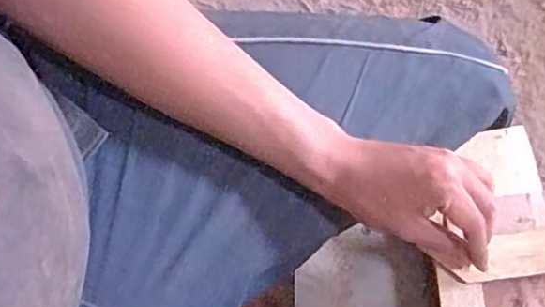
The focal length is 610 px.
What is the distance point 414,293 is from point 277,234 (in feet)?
0.497

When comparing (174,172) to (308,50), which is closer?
(174,172)

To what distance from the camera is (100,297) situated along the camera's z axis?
412 millimetres

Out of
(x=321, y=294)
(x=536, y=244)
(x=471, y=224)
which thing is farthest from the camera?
(x=321, y=294)

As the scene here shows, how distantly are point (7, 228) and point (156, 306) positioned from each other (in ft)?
0.474

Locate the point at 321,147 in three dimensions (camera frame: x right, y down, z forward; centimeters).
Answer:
(3.6, -0.4, 43.6)

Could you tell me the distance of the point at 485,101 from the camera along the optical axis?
526 millimetres

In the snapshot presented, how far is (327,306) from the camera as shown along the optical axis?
52.1cm

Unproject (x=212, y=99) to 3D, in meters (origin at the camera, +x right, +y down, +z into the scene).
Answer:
(-0.040, -0.036, 0.428)

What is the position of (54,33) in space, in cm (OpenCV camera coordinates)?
(-13.7, -7.6, 40.5)

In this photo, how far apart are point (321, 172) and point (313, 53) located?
11.5 centimetres

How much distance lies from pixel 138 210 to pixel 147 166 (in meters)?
0.032

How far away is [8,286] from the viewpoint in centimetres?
30.1

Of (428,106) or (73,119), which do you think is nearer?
(73,119)

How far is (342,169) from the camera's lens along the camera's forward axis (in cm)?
43.2

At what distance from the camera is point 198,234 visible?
1.462 feet

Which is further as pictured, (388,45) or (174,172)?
(388,45)

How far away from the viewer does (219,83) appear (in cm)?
42.5

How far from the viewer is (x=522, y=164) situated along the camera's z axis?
54.2 cm

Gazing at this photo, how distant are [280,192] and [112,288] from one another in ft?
0.453

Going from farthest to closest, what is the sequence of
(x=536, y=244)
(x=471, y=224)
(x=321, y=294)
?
(x=321, y=294), (x=536, y=244), (x=471, y=224)

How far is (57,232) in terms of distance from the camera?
1.090 feet

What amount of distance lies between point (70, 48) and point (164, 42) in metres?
0.060
